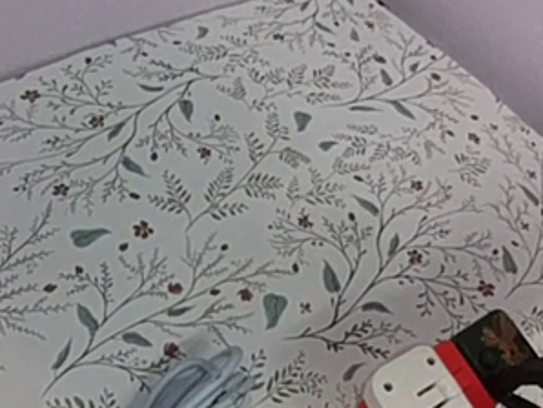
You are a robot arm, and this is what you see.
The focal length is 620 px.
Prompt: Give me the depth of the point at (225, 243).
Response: About 51.5 centimetres from the camera.

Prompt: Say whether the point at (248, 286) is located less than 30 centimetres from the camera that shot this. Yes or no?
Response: no

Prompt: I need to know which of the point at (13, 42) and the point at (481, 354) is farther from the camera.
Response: The point at (13, 42) lies farther out.

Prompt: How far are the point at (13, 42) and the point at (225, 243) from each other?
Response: About 29.0 centimetres, straight-line.

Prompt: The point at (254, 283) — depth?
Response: It's roughly 49.7 centimetres from the lens.

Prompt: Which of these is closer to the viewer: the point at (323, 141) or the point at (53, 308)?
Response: The point at (53, 308) is the nearer one.

